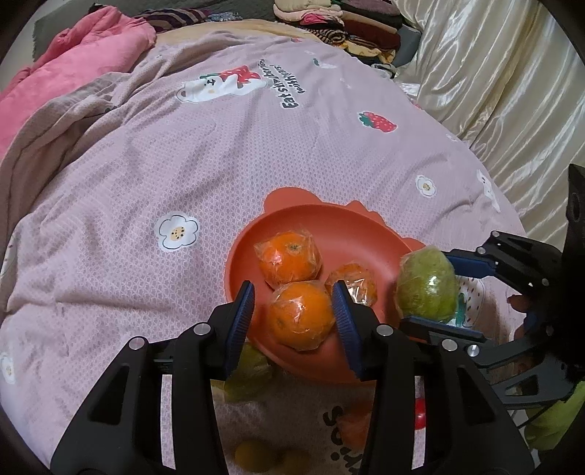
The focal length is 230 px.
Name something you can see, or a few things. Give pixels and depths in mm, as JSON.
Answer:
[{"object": "orange bowl", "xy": [329, 227], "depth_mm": 184}]

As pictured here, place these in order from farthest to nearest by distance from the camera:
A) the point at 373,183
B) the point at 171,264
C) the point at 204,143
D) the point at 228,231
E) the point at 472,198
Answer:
the point at 472,198, the point at 373,183, the point at 204,143, the point at 228,231, the point at 171,264

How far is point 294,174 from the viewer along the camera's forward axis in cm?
21.1

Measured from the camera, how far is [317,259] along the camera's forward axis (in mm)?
150

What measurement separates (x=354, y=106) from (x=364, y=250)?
27.5cm

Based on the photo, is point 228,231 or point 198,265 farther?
point 228,231

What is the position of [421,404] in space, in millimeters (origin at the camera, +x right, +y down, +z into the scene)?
(105, 139, 120)

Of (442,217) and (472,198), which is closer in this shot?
(442,217)

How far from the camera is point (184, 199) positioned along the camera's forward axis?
16.6 cm

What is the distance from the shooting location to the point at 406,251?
0.171 metres

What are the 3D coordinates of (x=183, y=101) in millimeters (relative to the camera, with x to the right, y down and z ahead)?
(-154, -188, 252)

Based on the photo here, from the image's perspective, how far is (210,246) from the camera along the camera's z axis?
0.158m

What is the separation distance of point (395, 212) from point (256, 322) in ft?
0.553

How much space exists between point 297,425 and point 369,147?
29.8 cm

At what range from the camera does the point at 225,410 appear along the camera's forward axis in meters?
0.105

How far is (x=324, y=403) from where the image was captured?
0.121 metres

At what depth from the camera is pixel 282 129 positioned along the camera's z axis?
24.3cm

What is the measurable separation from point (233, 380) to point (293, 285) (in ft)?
0.215
